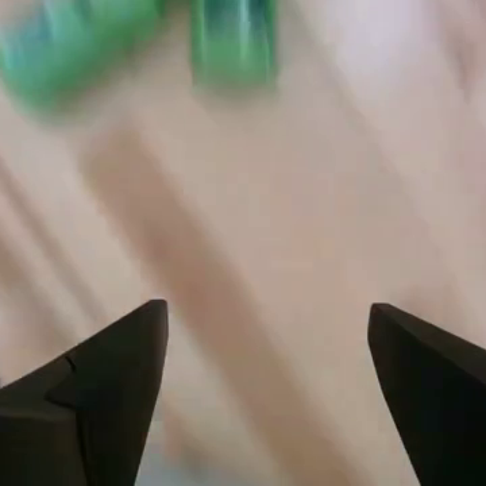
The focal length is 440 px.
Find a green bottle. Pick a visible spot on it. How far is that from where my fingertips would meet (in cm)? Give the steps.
Where the fingertips would meet: pixel (270, 319), depth: about 10.9 cm
Green bottle: pixel (234, 61), depth: about 19.8 cm
Ahead = object depth - fingertip depth = 19.8 - 10.9 = 8.9 cm
Right of the fingertips: about -0.8 cm
Down from the fingertips: about -10.1 cm
Distance = sqrt(ahead^2 + right^2 + down^2) = sqrt(8.9^2 + (-0.8)^2 + (-10.1)^2) = 13.5 cm
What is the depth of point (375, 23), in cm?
19.2
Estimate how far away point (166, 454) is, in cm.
26.5
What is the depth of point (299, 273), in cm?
22.5
